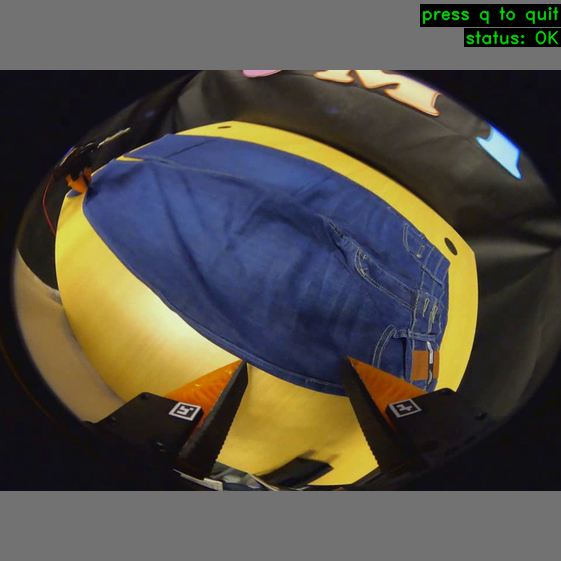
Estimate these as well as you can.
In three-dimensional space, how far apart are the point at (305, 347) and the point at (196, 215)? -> 21.8cm.
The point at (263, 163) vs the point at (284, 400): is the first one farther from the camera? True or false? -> True.
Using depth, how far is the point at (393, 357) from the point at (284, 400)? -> 13.0cm.
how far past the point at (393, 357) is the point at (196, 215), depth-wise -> 4.4cm.
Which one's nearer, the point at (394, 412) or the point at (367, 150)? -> The point at (394, 412).
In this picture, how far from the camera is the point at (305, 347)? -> 16.8cm.
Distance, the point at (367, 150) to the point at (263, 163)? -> 30.1cm.
